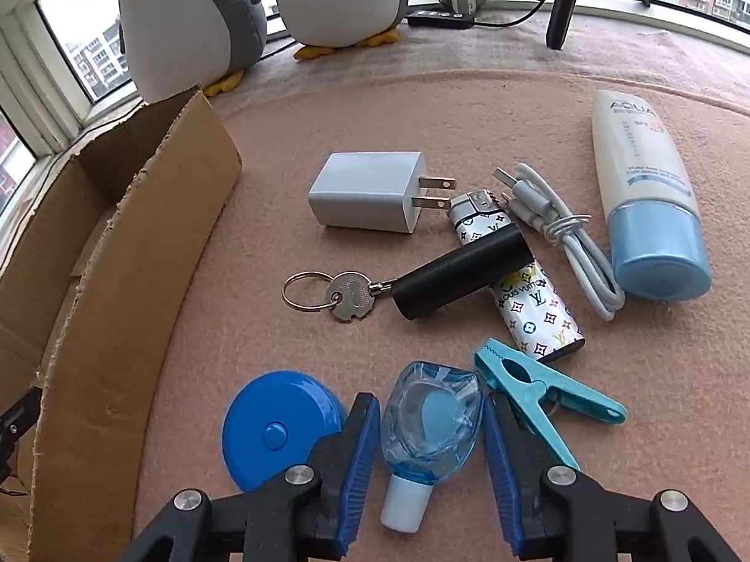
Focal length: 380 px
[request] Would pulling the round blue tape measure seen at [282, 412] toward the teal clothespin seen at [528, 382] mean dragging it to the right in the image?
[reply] Yes
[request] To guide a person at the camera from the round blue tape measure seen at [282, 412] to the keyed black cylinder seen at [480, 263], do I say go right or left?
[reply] Right
